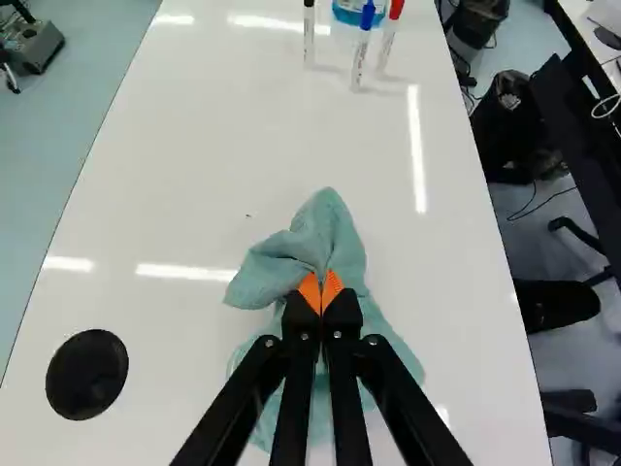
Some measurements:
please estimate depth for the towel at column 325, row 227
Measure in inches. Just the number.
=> 8.1
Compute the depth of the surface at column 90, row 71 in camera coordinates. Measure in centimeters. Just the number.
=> 140.4
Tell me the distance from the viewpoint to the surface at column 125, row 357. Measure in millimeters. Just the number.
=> 248
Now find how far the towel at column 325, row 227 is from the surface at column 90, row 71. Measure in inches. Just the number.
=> 85.3
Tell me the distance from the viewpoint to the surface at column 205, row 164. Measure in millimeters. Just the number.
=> 339
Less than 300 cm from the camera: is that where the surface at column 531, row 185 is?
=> yes
